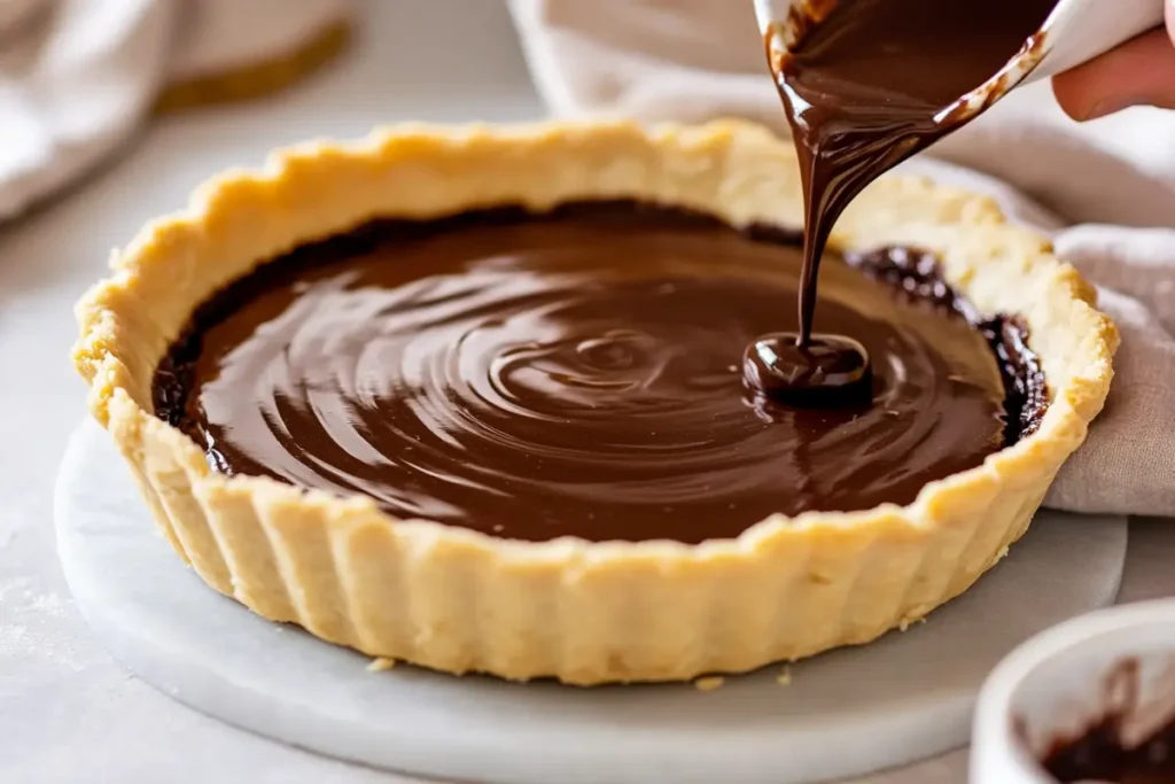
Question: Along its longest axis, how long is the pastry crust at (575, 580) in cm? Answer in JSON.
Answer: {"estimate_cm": 22.8}

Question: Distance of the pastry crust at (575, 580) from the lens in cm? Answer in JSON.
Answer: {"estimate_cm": 46.0}

